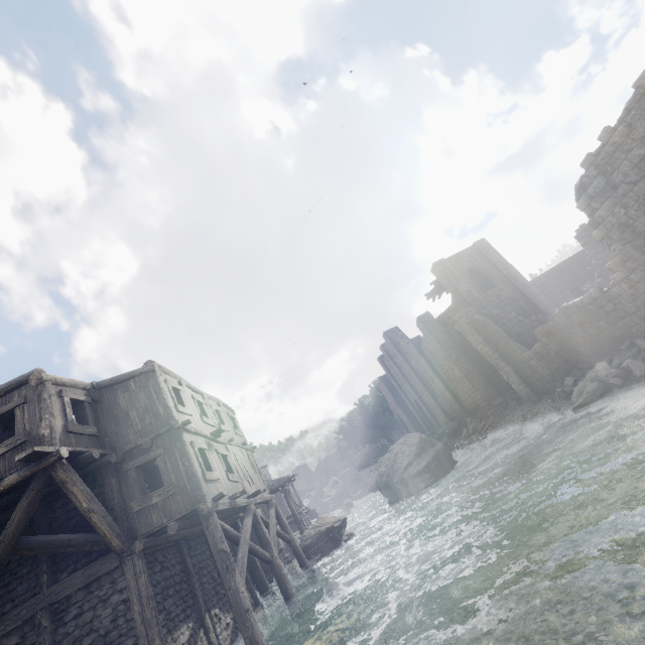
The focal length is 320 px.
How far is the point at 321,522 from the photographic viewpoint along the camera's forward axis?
22.1 metres

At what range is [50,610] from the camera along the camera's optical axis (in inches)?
345

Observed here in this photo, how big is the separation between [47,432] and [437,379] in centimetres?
2931

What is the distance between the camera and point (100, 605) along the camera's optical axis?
28.6ft

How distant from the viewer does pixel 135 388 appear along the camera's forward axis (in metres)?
11.9

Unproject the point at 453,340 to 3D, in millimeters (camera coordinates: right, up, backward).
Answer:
(11072, -1496, -27359)

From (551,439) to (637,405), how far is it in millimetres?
3581

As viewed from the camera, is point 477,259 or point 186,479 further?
point 477,259

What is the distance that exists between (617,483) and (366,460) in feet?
231

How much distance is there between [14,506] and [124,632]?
513 centimetres

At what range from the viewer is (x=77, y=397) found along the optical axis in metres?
10.8

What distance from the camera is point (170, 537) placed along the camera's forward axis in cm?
1071

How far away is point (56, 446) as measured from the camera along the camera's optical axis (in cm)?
866

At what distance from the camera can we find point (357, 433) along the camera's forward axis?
77688 millimetres

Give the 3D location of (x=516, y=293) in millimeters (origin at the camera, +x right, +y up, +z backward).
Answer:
(17521, 2594, -29125)

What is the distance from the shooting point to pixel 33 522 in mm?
9898

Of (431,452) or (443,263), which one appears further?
(443,263)

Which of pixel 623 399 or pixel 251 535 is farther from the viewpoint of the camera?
pixel 251 535

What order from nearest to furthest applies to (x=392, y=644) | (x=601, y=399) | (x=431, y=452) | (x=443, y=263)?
(x=392, y=644) → (x=601, y=399) → (x=431, y=452) → (x=443, y=263)

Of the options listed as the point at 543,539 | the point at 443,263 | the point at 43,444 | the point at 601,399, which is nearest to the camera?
the point at 543,539

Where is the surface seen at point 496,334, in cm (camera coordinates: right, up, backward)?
(1143, -76, -2120)

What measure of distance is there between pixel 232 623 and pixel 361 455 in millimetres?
66440

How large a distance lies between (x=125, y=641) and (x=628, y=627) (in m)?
10.8
